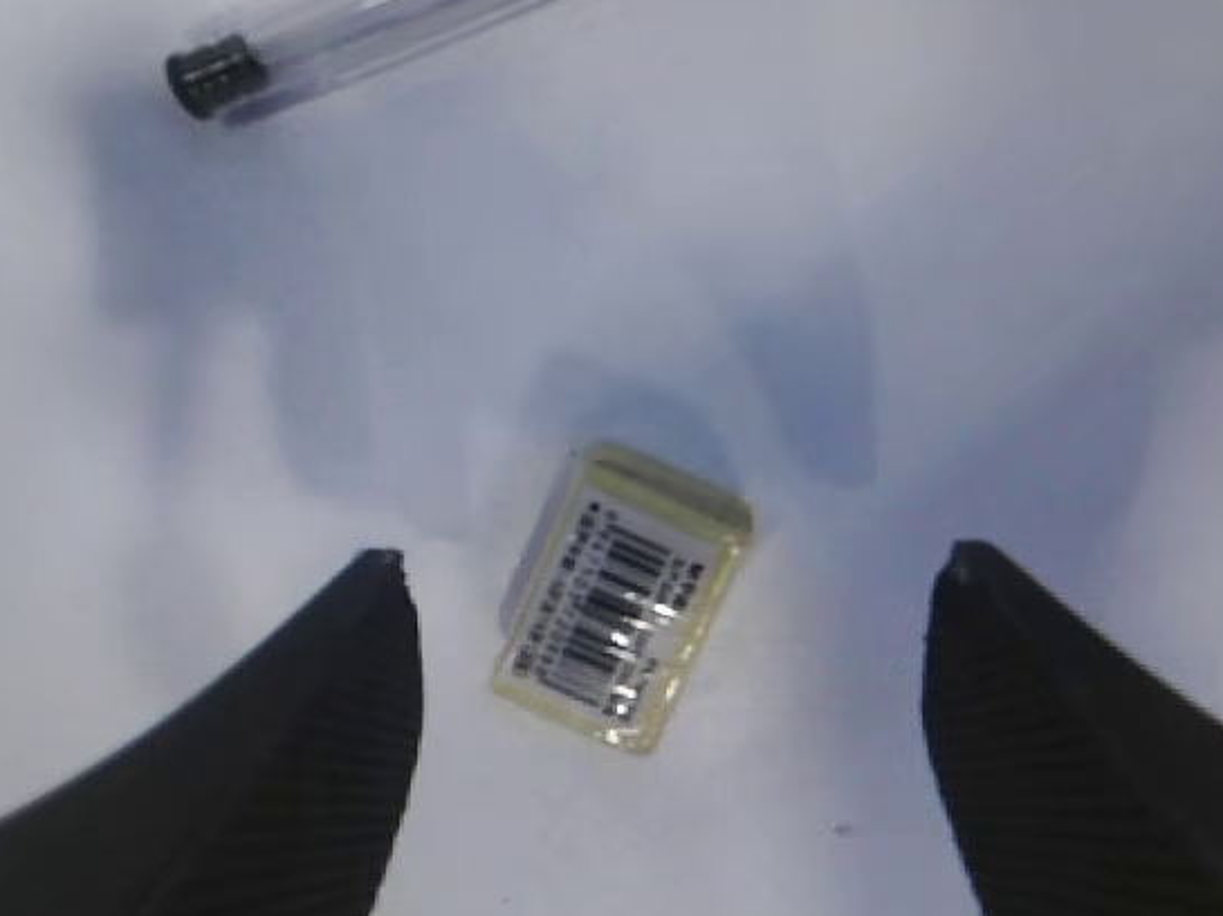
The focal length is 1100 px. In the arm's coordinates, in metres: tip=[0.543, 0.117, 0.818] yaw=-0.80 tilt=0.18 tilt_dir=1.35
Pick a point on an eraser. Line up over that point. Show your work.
Eraser: pixel (620, 596)
Where the gripper would land: (671, 549)
Error right in the image ≈ -0.006 m
Error up in the image ≈ -0.006 m
Image right, in the arm's axes = (cos(yaw), sin(yaw)) = (cos(-0.80), sin(-0.80)) = (0.697, -0.717)
Image up, in the arm's axes = (-sin(yaw), cos(yaw)) = (0.717, 0.697)
Move = error right × image right + error up × image up = -0.006 × (0.697, -0.717) + (-0.006) × (0.717, 0.697) = (-0.008, 0.000) m
Target = tip + move = (0.543, 0.117) + (-0.008, 0.000) = (0.535, 0.117) m
Length of the move = √((-0.008)² + 0.000²) = 0.008 m
Lined up already (within 0.02 m)? 0.008 < 0.02, so yes
